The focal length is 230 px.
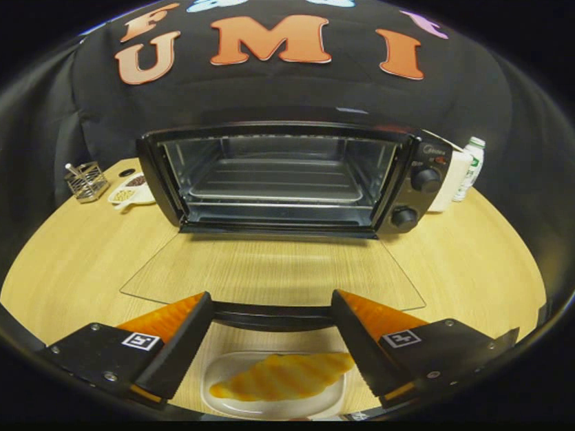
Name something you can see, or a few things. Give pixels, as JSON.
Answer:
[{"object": "wooden table", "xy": [66, 266]}, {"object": "door handle", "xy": [271, 316]}, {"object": "croissant", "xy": [283, 376]}, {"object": "white bottle", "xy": [474, 169]}, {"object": "wire rack", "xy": [277, 183]}, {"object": "wire basket", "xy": [85, 182]}]

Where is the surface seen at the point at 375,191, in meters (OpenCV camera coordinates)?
(0.117, -0.037, 0.283)

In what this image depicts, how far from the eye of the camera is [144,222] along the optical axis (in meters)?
0.371

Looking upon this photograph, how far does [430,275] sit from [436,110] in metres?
0.773

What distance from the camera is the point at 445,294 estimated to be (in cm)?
26.5

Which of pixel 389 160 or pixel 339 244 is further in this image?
pixel 339 244

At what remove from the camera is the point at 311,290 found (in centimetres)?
28.2

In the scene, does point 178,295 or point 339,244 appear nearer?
point 178,295

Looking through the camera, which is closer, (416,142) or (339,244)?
(416,142)

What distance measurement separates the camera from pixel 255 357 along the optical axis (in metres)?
0.192

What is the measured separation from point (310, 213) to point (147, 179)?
24.4cm

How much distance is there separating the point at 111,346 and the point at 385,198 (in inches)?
11.76

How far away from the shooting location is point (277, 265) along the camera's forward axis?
315 millimetres

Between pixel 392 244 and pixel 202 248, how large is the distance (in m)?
0.317

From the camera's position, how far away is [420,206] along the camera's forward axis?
26.0 centimetres

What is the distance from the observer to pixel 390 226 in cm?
29.7

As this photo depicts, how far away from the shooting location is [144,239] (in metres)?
0.334

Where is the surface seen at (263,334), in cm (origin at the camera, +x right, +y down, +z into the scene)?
(-2.5, 15.3, 21.9)
